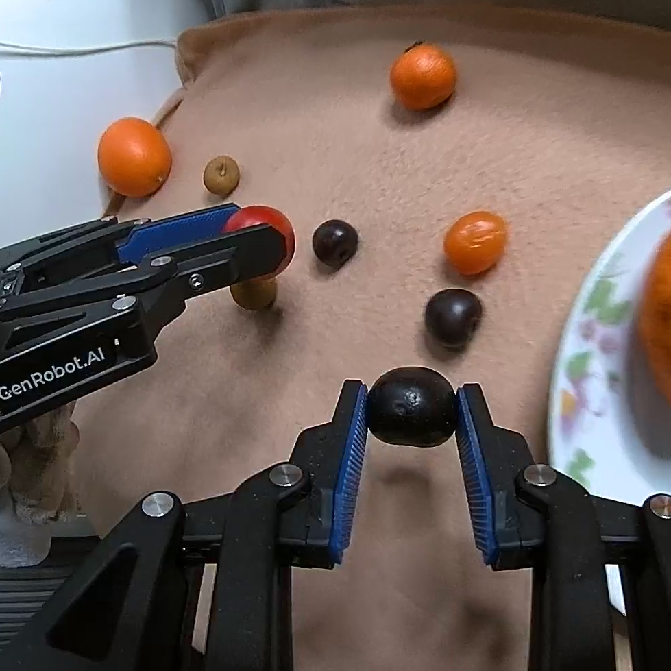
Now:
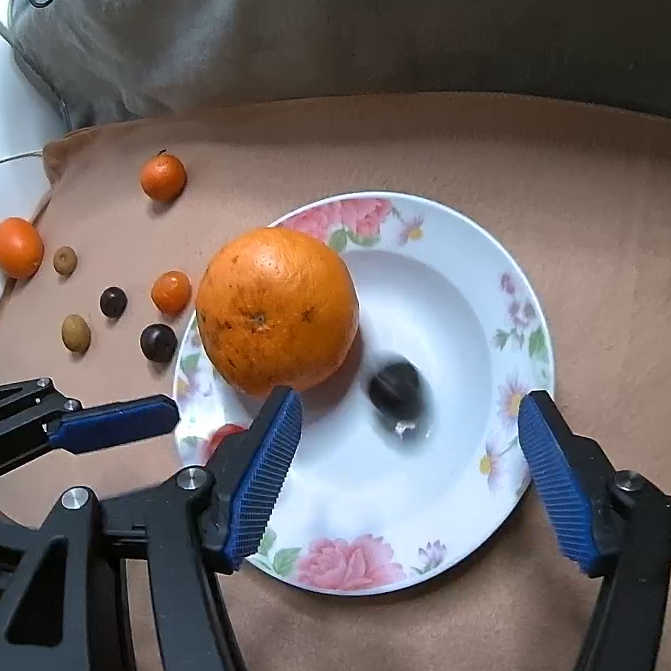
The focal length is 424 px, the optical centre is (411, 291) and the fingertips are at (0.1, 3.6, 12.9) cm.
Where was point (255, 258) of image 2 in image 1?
out of view
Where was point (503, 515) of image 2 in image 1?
out of view
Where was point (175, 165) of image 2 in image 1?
[449, 63]
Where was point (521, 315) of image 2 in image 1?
out of view
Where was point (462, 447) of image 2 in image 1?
out of view
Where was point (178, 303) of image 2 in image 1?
[492, 261]
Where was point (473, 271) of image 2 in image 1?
out of view
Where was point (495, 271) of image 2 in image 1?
out of view
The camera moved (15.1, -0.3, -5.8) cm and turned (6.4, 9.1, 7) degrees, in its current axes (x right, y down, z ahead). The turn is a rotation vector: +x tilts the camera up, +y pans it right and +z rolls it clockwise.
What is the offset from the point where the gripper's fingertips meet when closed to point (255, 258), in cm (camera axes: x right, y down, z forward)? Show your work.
Same point in image 1: out of view, so can't triangulate
Depth by eye ≈ 15.6 cm
Right of the camera ≈ -6.0 cm
Down from the camera ≈ -1.3 cm
Offset = (right, down, depth) - fingertips = (-6.0, -1.3, 15.6) - (0.1, 3.6, 12.9) = (-6.1, -4.9, 2.7) cm
Is that point where the fingertips would close? no
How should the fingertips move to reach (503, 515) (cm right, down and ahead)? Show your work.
Same point in image 1: out of view, so can't triangulate
Depth by eye ≈ 12.9 cm
Right of the camera ≈ 3.2 cm
Down from the camera ≈ 7.8 cm
Offset = (right, down, depth) - fingertips = (3.2, 7.8, 12.9) - (0.1, 3.6, 12.9) = (3.1, 4.2, 0.0) cm
Is that point where the fingertips would close? no
